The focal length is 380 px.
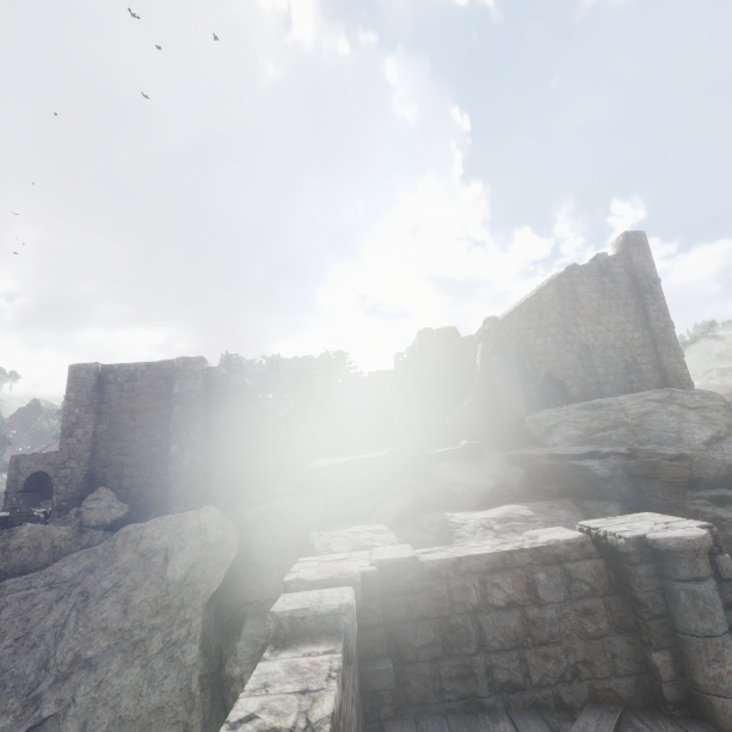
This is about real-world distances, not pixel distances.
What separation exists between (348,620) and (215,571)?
964 centimetres

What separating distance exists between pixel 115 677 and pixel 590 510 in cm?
1396

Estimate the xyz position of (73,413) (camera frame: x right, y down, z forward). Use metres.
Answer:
(-12.96, 2.14, 17.13)

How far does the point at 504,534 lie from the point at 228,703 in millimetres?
7800

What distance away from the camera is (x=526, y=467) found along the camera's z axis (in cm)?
1507

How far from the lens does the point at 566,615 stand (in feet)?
17.0

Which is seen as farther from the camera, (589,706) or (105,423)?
(105,423)

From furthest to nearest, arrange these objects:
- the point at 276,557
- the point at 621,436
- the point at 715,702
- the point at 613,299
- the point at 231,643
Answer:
the point at 613,299, the point at 621,436, the point at 276,557, the point at 231,643, the point at 715,702

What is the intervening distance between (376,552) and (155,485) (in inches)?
575

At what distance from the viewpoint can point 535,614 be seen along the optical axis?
5201 mm

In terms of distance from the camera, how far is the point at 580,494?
42.3 ft

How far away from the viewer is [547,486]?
13.8 m

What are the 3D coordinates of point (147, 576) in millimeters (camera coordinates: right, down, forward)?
(-6475, 6252, 11484)

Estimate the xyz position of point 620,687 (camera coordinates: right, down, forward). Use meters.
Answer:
(3.33, 4.21, 5.00)

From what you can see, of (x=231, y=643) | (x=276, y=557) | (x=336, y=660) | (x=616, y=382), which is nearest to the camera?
(x=336, y=660)

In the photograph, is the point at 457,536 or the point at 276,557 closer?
the point at 457,536

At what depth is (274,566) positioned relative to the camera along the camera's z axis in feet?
37.8

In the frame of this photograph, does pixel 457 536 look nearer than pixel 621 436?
Yes

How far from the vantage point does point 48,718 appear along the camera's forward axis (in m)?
9.53

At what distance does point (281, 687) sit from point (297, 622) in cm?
79

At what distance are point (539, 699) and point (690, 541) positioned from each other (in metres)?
2.82

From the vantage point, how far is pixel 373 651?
4906 mm

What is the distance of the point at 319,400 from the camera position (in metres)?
18.1
